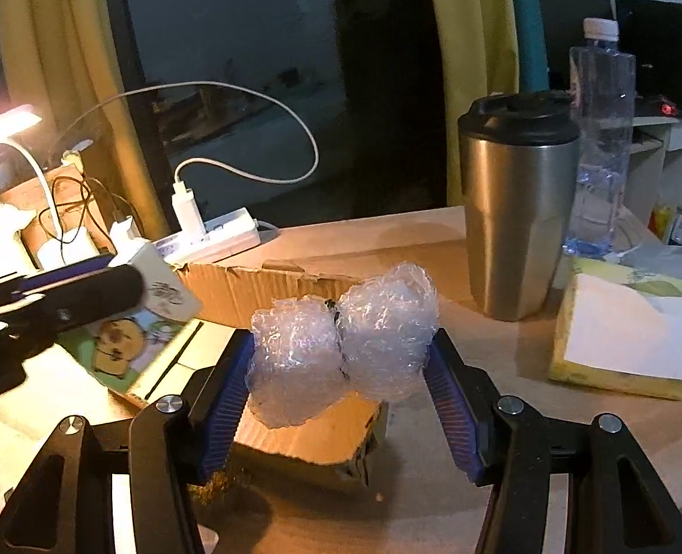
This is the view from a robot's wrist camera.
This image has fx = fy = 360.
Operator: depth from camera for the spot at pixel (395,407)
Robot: roughly 233 millimetres
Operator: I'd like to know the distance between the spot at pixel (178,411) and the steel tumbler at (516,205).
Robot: roughly 215 millimetres
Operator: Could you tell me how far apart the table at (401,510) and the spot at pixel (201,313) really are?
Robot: roughly 246 millimetres
